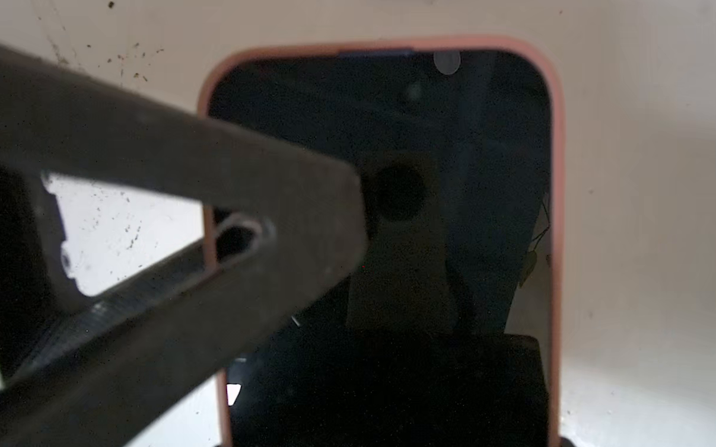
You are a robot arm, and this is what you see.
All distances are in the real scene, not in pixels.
Input: How far do you reckon the spot at 704,169 is from the spot at 611,41?
Output: 5.3 centimetres
Input: what depth is the spot at 658,10 at
Output: 13.4 centimetres
Input: What's the camera depth reading for the spot at 695,125?
Output: 13.0 centimetres
Input: Between the spot at 614,28 and the spot at 690,91, how far is it?
Output: 3.3 centimetres
